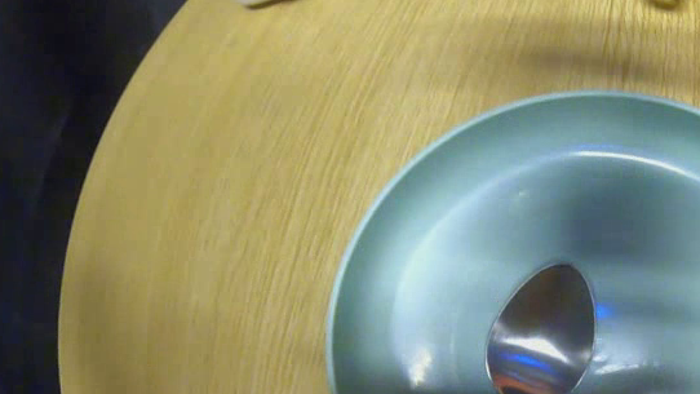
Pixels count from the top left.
what is distance of the spoon @ (519, 393) to the camera
Answer in a sentence.
The depth is 132 millimetres.
For this image, determine the depth of the spot at pixel (597, 321). Answer in a sentence.
It's 134 millimetres away.
Depth of the spot at pixel (211, 9) from the viewer? Answer in a sentence.
Its depth is about 386 millimetres.
